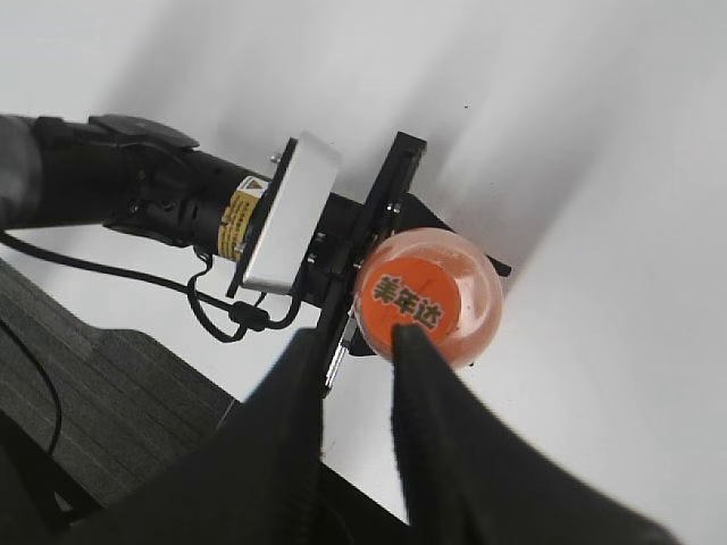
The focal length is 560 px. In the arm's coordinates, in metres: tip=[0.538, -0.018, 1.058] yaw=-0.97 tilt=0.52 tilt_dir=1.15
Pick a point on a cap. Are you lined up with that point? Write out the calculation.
Cap: pixel (414, 299)
Where the gripper would land: (403, 336)
Gap right in the image ≈ 0.003 m
Gap up in the image ≈ 0.011 m
Image right, in the arm's axes = (cos(yaw), sin(yaw)) = (cos(-0.97), sin(-0.97)) = (0.565, -0.825)
Image up, in the arm's axes = (-sin(yaw), cos(yaw)) = (0.825, 0.565)
Move = gap right × image right + gap up × image up = 0.003 × (0.565, -0.825) + 0.011 × (0.825, 0.565) = (0.011, 0.004) m
Goal = tip + move = (0.538, -0.018) + (0.011, 0.004) = (0.549, -0.014) m
Length of the move = √(0.011² + 0.004²) = 0.012 m
Lined up (within 0.02 m)? 0.012 < 0.02, so yes
